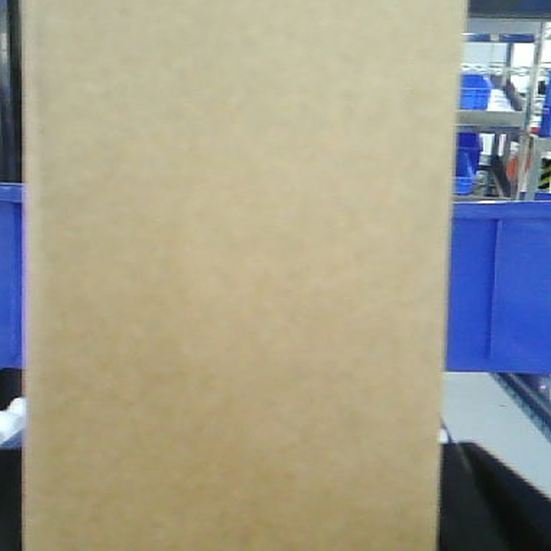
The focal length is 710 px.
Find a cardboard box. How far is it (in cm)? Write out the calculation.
Pixel: (232, 306)
Opposite edges: (28, 320), (444, 320)
Size in pixels = 444 − 28 = 416 px
Physical size ≈ 4.6 cm
Distance from the camera = focal length × physical size ÷ size in pixels = 710 × 4.6 ÷ 416 = 7.9 cm
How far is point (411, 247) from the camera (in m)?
0.079
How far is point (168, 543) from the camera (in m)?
0.082
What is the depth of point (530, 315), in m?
0.677
